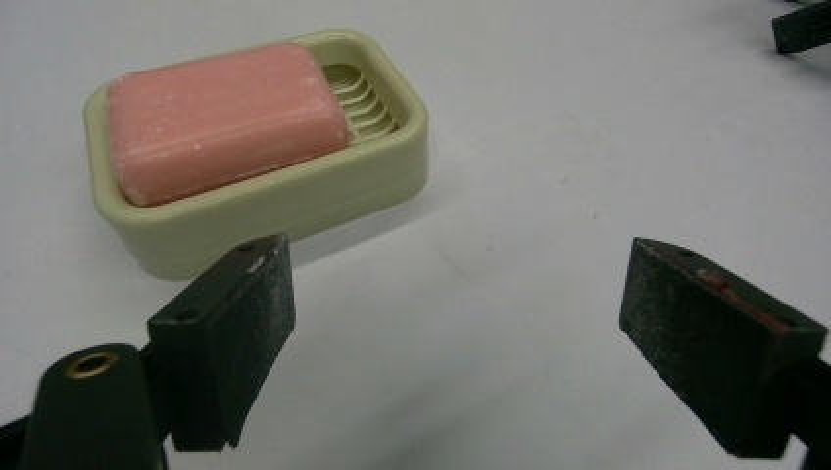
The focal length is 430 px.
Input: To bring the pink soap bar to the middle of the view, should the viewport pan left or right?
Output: left
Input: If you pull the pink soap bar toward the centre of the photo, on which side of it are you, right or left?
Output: right
